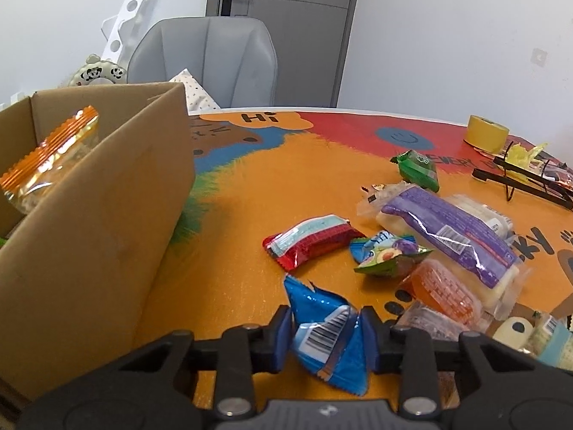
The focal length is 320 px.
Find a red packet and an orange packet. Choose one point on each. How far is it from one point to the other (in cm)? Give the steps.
Red packet: pixel (309, 241), depth ≈ 20.8 cm
Orange packet: pixel (443, 290), depth ≈ 18.4 cm
Offset across the image ≈ 8.8 cm
Depth offset = 20.8 - 18.4 = 2.4 cm
Straight-line distance = √(offset across the image² + depth offset²) = √(8.8² + 2.4²) = 9.1 cm
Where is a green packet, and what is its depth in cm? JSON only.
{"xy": [418, 166], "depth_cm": 30.9}
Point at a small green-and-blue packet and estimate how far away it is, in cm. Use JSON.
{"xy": [386, 254], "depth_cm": 19.3}
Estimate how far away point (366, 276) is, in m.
0.215
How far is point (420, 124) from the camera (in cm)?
56.2
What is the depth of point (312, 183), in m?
0.306
